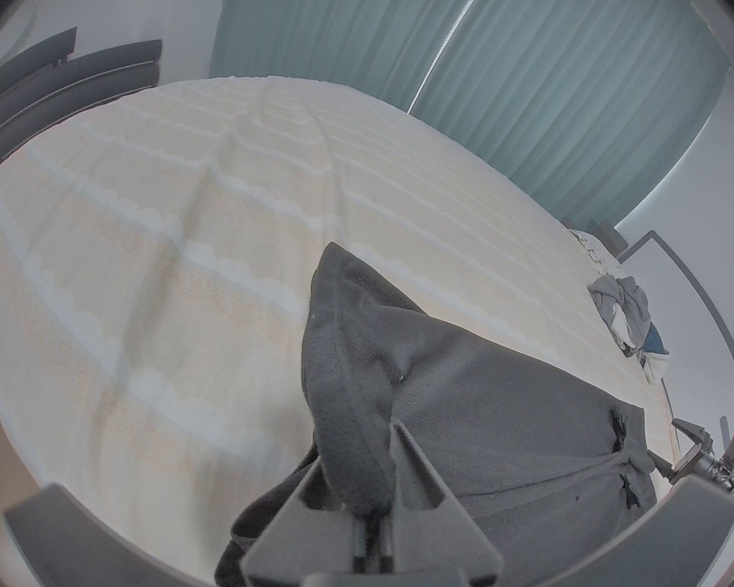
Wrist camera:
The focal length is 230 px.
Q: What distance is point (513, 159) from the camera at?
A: 120.3 cm
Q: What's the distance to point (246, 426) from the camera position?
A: 8.4 cm
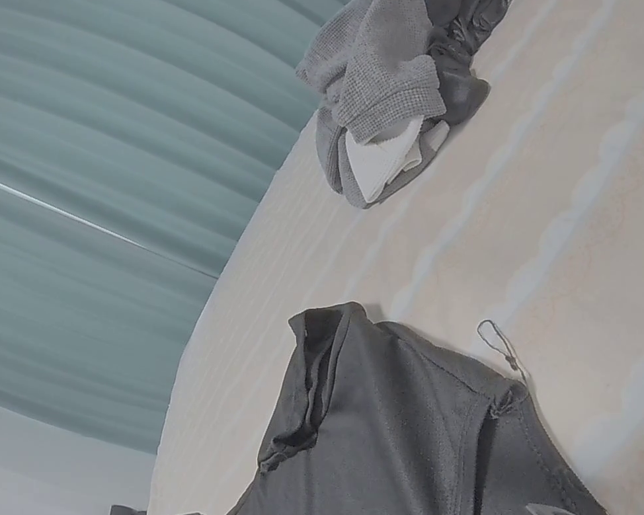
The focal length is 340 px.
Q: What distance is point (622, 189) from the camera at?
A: 12.5 cm
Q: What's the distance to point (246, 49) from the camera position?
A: 135.2 cm
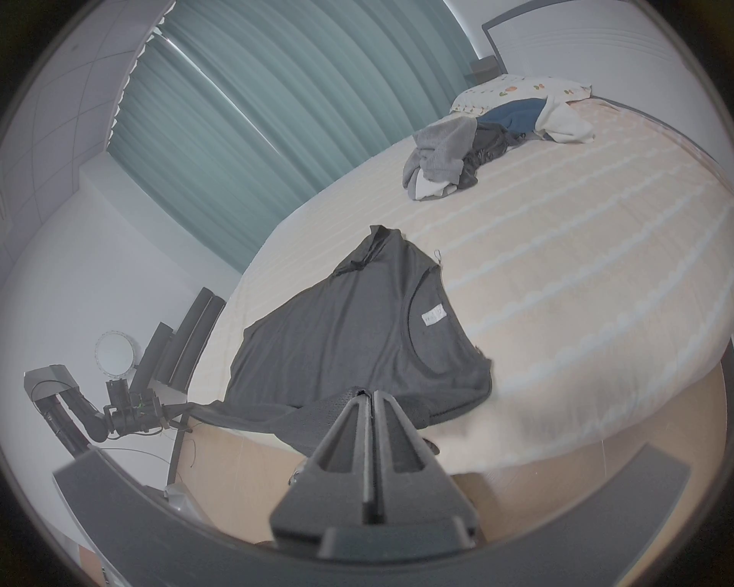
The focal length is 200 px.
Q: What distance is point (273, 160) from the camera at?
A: 137.1 cm
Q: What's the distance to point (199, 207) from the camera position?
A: 160.1 cm
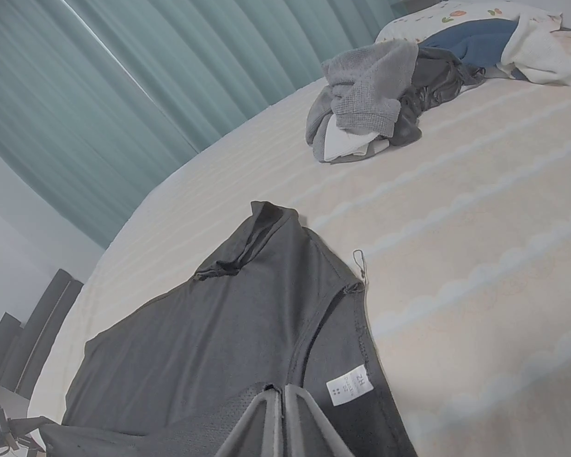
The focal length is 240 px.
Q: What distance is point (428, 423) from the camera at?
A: 10.3 cm
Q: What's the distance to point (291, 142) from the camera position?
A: 57.6 cm
